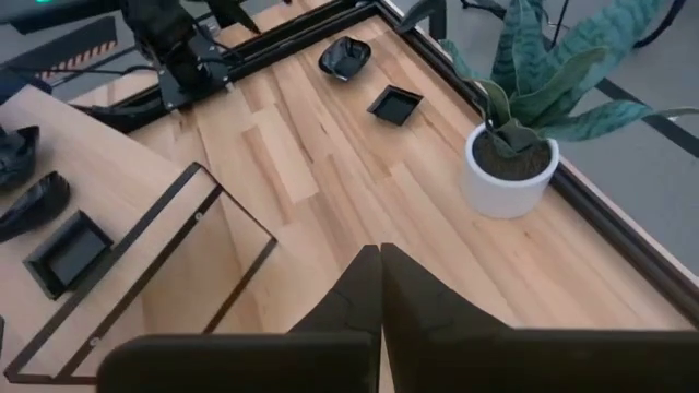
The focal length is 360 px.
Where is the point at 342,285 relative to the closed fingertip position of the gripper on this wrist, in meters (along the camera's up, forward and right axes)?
(0.000, -0.034, -0.011)

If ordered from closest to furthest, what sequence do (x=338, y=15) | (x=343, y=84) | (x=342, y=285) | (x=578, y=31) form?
1. (x=342, y=285)
2. (x=578, y=31)
3. (x=343, y=84)
4. (x=338, y=15)

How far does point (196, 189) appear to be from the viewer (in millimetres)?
318

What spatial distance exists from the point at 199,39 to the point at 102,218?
44.0 centimetres

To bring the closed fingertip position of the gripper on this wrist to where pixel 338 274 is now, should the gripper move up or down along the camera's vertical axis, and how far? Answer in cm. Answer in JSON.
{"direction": "down", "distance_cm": 7.2}

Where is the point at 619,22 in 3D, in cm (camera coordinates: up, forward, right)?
(13.8, 27.4, 21.4)

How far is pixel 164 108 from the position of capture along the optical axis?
2.082 feet

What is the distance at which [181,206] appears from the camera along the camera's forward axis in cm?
32.4

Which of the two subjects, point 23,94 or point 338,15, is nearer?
point 23,94

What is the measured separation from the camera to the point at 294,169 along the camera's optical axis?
0.519 metres

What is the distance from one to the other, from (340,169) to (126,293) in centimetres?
29.7

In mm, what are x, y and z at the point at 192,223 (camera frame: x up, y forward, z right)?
(-22, 328, -143)

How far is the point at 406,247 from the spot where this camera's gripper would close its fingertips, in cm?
32.4

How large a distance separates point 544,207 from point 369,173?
22.0 cm

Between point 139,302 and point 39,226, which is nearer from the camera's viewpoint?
point 39,226

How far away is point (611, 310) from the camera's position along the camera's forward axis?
34.9 cm

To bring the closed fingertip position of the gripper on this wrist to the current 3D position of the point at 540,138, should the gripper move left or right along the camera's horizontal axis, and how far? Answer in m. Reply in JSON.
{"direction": "right", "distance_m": 0.143}

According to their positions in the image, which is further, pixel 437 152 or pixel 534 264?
pixel 437 152

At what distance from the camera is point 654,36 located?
1446 millimetres

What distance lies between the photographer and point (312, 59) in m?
0.642

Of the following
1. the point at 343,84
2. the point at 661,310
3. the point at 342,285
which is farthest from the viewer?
the point at 343,84

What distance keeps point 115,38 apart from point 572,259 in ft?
9.738

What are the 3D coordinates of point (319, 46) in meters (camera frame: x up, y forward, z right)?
(0.284, 0.657, -0.050)

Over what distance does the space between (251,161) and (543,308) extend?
0.429 m

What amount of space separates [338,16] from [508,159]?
459 millimetres

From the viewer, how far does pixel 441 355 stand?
55mm

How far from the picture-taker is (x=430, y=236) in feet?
1.397
